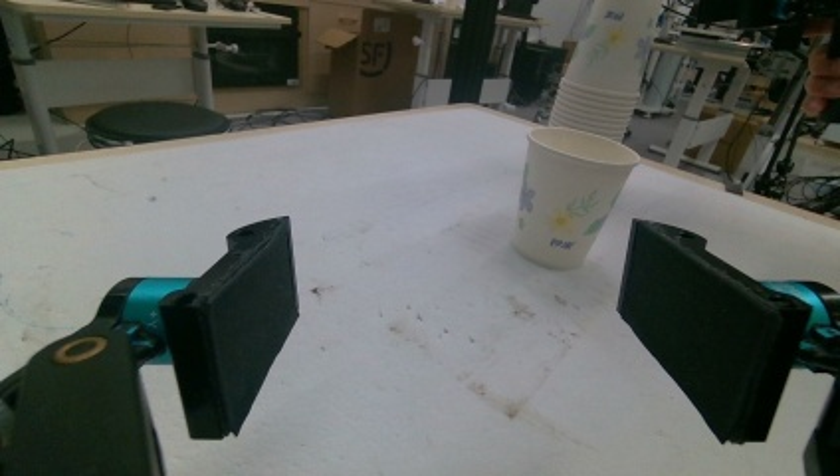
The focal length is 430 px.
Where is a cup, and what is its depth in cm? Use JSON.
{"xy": [579, 163], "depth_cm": 25.0}
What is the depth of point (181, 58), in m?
1.738
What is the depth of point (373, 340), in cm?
21.2
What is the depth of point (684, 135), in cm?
236.2
